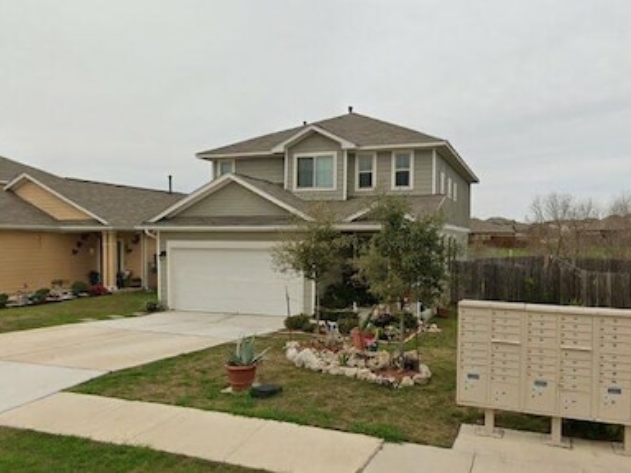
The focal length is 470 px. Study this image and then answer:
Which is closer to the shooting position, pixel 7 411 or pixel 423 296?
pixel 7 411

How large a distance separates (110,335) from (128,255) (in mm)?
11851

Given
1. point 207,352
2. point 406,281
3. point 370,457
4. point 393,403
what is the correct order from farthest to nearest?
point 207,352, point 406,281, point 393,403, point 370,457

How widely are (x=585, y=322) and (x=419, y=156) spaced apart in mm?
12136

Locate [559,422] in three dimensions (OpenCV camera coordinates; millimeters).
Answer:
(2735, 2085, 5045)

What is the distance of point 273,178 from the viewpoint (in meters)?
18.7

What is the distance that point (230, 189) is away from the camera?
15445mm

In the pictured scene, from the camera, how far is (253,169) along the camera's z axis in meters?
19.1

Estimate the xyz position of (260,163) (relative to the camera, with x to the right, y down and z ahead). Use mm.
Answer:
(-2109, -2906, 19011)

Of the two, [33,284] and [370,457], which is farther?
[33,284]

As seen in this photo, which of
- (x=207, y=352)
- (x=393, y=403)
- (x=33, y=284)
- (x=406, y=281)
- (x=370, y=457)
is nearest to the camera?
(x=370, y=457)

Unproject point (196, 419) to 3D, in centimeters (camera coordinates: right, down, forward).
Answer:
(-144, 225, 599)

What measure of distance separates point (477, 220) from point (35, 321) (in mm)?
51336

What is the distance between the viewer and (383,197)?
27.3 feet

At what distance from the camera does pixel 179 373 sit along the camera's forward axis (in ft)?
26.8

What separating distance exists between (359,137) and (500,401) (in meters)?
13.5

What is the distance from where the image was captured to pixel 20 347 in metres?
10.5

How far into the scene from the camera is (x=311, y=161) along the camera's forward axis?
17.5m

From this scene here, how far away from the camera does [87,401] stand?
269 inches

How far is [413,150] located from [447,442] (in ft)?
41.6

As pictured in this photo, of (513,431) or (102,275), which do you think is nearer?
(513,431)

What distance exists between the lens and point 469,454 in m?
4.83

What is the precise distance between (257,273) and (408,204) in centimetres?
755
